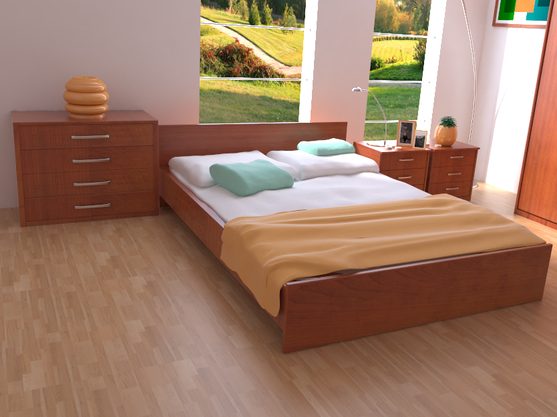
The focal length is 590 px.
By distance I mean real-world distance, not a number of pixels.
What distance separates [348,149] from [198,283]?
65.5 inches

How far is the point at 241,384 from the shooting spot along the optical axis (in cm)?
212

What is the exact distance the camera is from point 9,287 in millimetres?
2777

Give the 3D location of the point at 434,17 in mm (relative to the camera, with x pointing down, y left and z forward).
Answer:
(-1621, -1319, 4943)

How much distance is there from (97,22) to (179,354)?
94.1 inches

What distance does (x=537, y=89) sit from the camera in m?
4.05

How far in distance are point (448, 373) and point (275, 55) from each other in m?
4.87

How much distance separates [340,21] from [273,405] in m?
3.25

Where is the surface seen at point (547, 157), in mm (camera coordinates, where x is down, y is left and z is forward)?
(-350, -1854, 4020)

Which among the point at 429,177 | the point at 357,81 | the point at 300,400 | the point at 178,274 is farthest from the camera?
the point at 357,81

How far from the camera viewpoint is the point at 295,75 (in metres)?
6.61

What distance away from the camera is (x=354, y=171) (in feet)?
12.8

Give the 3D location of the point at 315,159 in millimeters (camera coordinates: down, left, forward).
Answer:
(-319, -243, 3868)

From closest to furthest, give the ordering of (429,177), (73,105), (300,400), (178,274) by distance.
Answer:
(300,400)
(178,274)
(73,105)
(429,177)

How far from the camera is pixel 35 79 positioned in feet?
12.2

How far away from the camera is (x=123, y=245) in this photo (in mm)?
3335

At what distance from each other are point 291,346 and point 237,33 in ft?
15.2

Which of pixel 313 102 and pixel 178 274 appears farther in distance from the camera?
pixel 313 102

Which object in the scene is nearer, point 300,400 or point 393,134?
point 300,400

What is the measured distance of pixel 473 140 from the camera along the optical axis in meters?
5.28

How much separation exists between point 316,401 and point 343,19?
3218 mm

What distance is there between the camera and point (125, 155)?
3.67 m

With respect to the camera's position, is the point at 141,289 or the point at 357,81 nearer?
the point at 141,289
